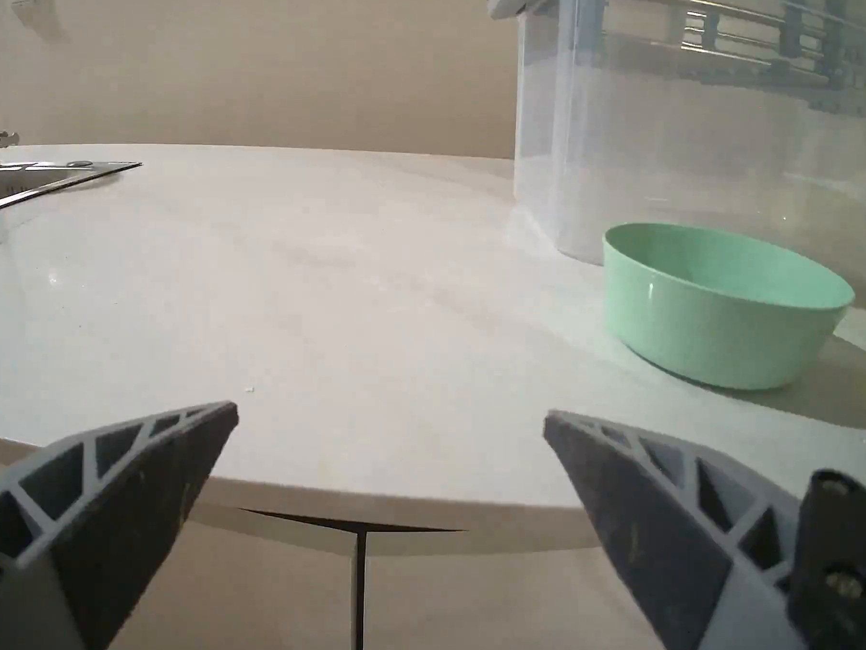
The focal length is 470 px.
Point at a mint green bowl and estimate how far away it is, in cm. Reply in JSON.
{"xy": [721, 307], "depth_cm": 16.6}
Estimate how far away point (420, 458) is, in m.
0.146
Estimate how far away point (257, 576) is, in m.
0.135
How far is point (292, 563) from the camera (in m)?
0.134
